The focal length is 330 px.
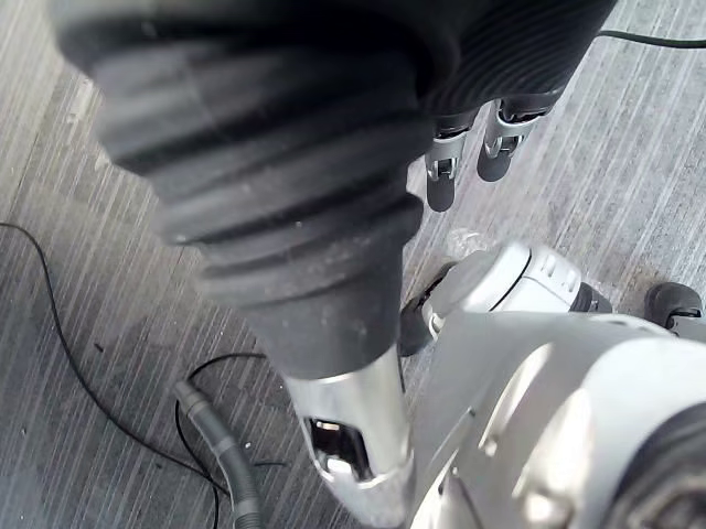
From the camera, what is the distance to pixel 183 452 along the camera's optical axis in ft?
2.153

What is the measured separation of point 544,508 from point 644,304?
0.661 metres

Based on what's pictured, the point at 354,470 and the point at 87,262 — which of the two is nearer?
the point at 354,470

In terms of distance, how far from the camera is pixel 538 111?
0.458 feet

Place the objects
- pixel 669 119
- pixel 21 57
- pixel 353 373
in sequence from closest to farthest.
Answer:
pixel 353 373, pixel 669 119, pixel 21 57

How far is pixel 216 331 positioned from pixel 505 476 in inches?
25.21

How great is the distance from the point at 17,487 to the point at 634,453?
1.114 metres

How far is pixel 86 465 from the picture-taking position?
2.265ft

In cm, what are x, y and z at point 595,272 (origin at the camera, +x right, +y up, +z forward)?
(42.2, 0.9, 56.3)

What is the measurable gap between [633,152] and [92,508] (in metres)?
1.232

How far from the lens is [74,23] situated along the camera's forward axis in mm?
40

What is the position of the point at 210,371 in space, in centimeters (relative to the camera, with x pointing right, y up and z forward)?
(-26.4, -18.5, 65.4)

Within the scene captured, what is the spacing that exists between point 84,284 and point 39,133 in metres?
0.361

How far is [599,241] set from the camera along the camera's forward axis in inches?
22.10

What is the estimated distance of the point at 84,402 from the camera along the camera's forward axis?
69.3cm

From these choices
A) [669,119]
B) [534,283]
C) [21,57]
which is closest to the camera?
[534,283]

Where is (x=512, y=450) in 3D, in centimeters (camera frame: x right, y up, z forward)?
(4.4, -4.5, 8.8)

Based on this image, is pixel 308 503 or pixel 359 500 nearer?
pixel 359 500

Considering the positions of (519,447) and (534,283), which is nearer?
(519,447)

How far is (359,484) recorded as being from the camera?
0.067 m

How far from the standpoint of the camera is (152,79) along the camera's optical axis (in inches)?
1.66

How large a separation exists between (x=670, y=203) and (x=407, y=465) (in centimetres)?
72.1

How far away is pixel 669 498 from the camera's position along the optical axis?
63 mm
